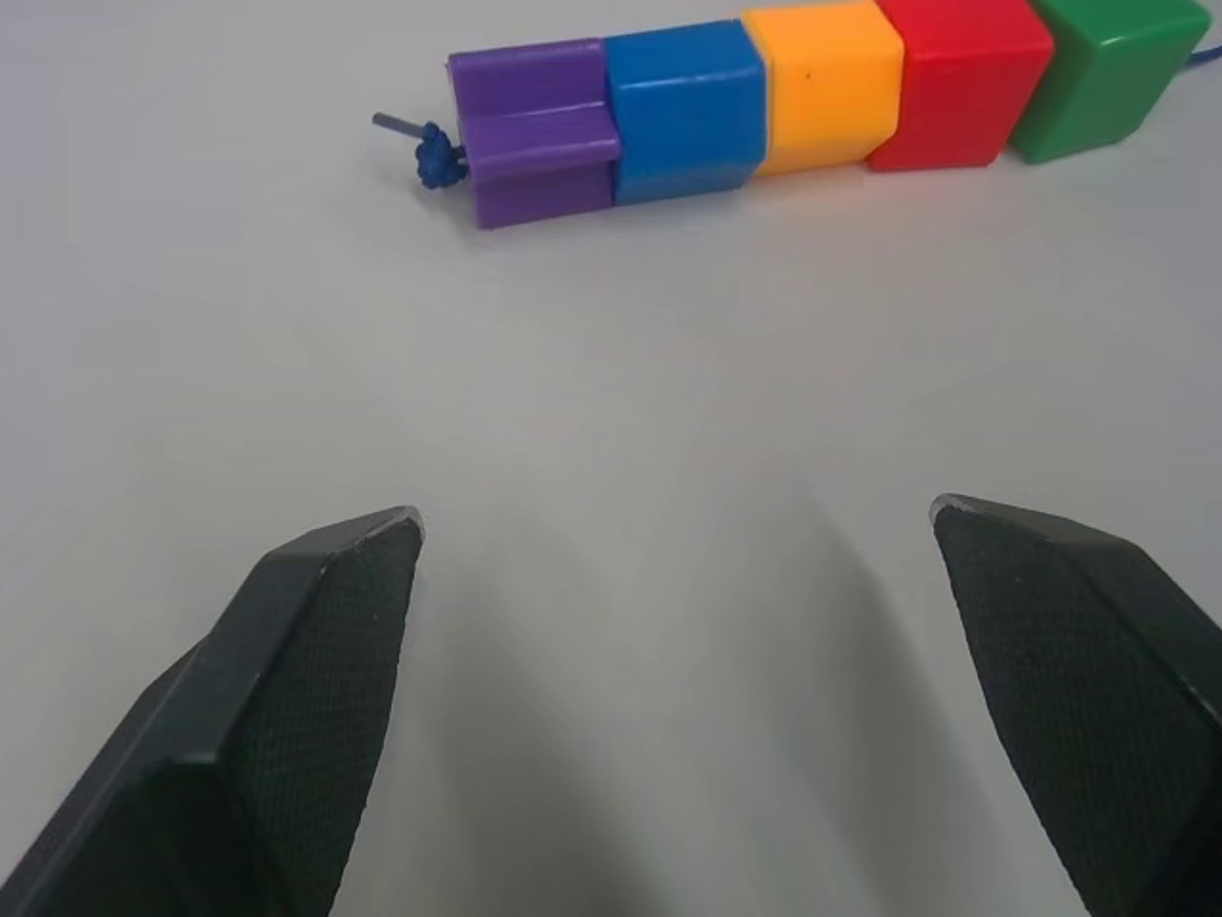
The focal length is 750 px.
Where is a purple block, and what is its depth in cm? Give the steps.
Position in the image: (541, 138)
Opposite edges: (464, 142), (609, 117)
Apparent size = √((609 - 464)² + (142 - 117)²) = 147 px
Real size ≈ 3.1 cm
Depth = focal length × real size / apparent size = 750 × 3.1 / 147 = 15.8 cm
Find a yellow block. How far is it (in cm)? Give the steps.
Position in the image: (833, 56)
Opposite edges: (769, 91), (900, 79)
Apparent size = √((900 - 769)² + (91 - 79)²) = 132 px
Real size ≈ 3.0 cm
Depth = focal length × real size / apparent size = 750 × 3.0 / 132 = 17.0 cm
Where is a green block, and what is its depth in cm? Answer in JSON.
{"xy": [1121, 48], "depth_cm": 16.2}
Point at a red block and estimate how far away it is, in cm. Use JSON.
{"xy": [978, 56], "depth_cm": 15.8}
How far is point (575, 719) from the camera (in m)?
0.120
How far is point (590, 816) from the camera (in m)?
0.113
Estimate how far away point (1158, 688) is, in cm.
6.1
